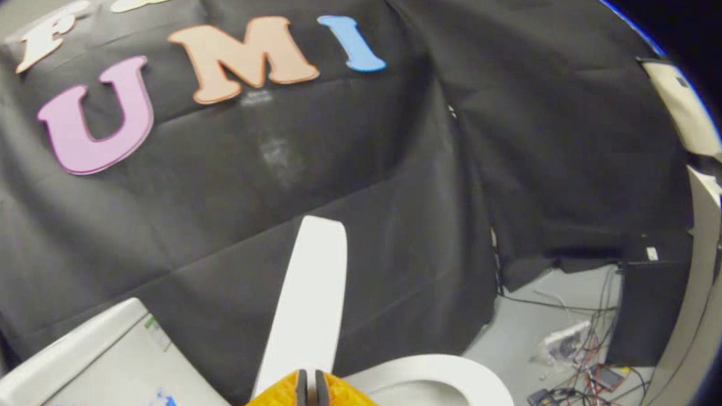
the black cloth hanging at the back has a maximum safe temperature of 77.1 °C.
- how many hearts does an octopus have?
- three
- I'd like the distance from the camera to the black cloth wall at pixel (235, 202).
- About 57.3 cm.
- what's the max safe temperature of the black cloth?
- 77.1 °c
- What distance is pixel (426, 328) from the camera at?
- About 80.2 cm.
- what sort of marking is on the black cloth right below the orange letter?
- a pale, whitish smudge
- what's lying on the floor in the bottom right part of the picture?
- it's a messy tangle of cables and wires.
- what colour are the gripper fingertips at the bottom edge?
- they're a bright orange-yellow.
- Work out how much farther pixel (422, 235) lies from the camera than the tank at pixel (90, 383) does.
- About 69.8 cm.
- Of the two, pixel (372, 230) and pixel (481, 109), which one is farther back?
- Pixel (481, 109).
